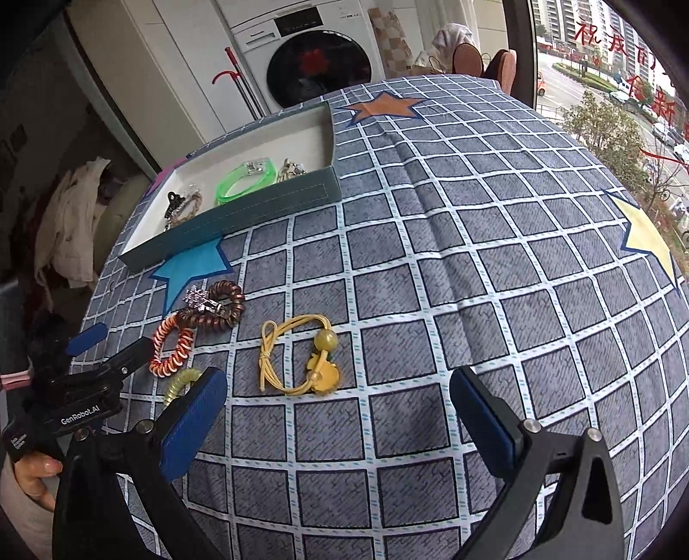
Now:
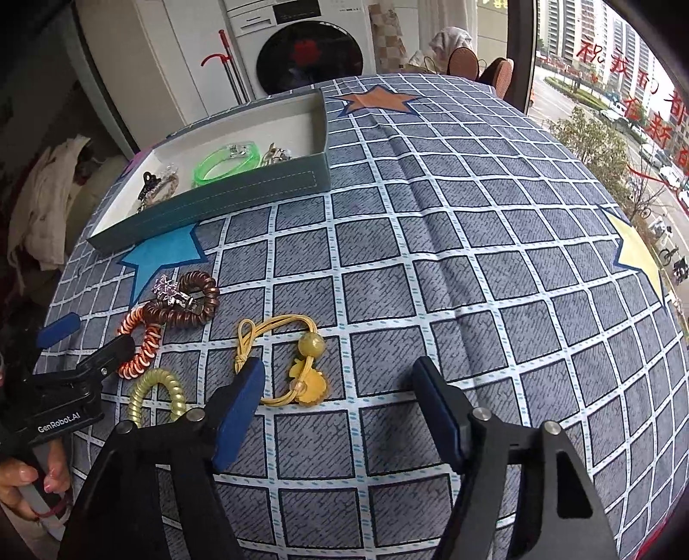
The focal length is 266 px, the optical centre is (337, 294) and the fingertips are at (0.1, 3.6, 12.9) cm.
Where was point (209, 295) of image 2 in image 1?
[236, 301]
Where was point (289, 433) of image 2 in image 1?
[307, 420]
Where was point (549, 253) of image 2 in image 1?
[552, 243]
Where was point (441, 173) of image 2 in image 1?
[445, 174]
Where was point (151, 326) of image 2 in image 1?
[185, 330]
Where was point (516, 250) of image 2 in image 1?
[518, 243]
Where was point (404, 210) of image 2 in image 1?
[410, 213]
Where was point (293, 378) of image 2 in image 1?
[310, 370]
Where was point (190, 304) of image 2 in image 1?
[218, 310]
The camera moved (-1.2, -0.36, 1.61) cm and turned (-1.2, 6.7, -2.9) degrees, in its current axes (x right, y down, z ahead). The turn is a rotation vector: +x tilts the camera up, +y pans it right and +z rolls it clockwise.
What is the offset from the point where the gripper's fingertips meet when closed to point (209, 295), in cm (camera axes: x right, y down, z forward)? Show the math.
In image 1: (236, 301)
Lens distortion: too large to triangulate
Estimated depth ≈ 15.5 cm
Right of the camera ≈ -8.1 cm
Down from the camera ≈ 0.1 cm
From the fingertips = (right, down, depth) - fingertips = (-8.1, 0.1, 15.5) - (0.1, 3.6, 12.9) = (-8.2, -3.5, 2.6) cm
Is that point where the fingertips would close? no
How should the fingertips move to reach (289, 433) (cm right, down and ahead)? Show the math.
In image 1: (307, 420)
Lens distortion: too large to triangulate
Estimated depth ≈ 11.7 cm
Right of the camera ≈ -2.3 cm
Down from the camera ≈ 6.9 cm
From the fingertips = (right, down, depth) - fingertips = (-2.3, 6.9, 11.7) - (0.1, 3.6, 12.9) = (-2.4, 3.3, -1.2) cm
Is that point where the fingertips would close? no
